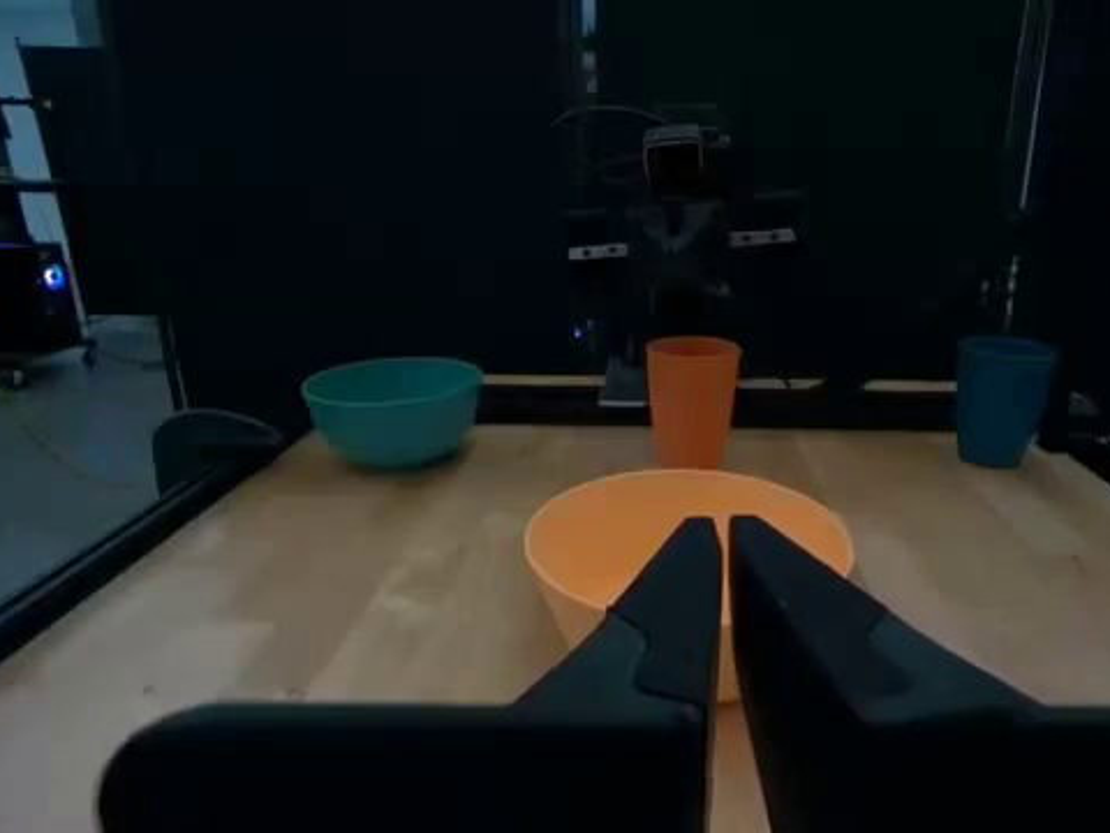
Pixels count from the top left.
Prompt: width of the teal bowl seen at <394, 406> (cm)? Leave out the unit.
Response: 13.1

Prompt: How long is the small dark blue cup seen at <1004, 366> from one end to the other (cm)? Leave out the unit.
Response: 11.6

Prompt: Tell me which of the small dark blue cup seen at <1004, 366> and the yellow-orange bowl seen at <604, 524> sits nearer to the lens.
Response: yellow-orange bowl

